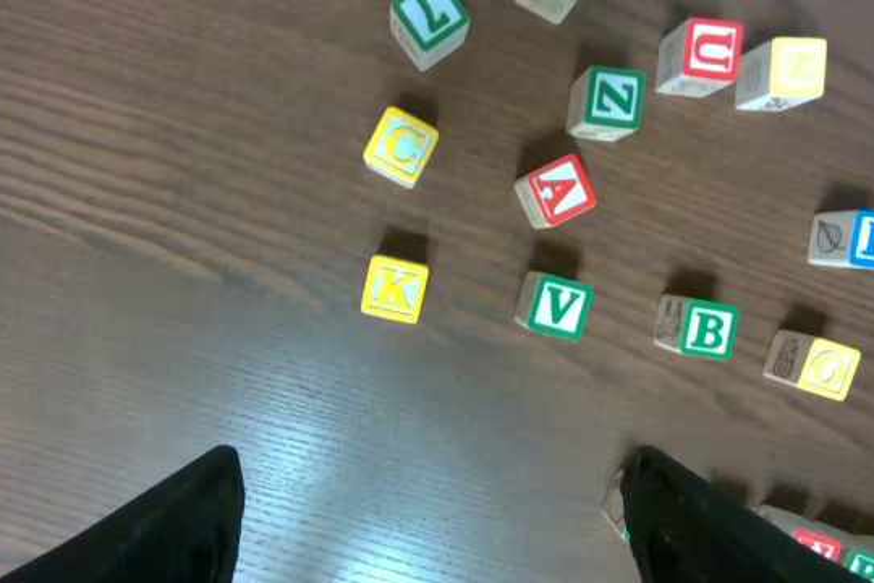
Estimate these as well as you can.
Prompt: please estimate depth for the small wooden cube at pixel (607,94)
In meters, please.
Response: approx. 0.268 meters

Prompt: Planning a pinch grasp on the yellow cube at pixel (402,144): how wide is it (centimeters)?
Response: approx. 3.0 centimeters

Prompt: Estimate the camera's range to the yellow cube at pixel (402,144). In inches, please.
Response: approx. 10.4 inches

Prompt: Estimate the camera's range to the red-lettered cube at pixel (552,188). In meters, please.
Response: approx. 0.271 meters

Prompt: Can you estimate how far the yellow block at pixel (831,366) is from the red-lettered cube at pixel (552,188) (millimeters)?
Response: approx. 186 millimeters

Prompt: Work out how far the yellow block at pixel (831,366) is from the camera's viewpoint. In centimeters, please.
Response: approx. 28.9 centimeters

